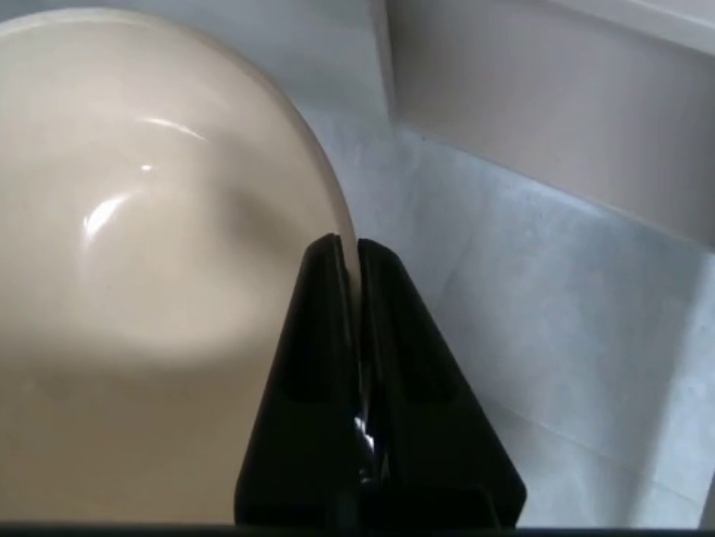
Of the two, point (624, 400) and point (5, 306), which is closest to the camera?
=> point (5, 306)
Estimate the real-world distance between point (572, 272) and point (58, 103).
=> around 58.0 cm
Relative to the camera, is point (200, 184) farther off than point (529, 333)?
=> no
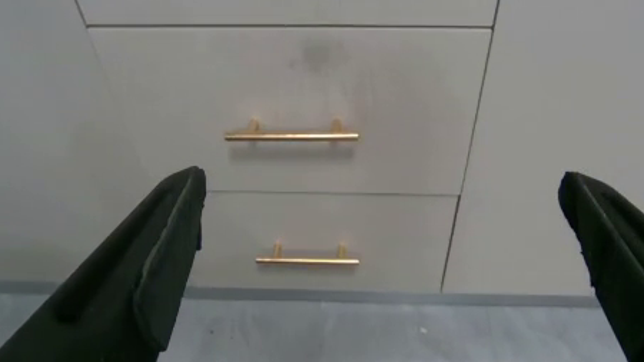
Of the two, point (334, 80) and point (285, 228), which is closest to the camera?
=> point (334, 80)
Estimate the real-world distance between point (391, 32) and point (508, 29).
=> around 11.0 cm
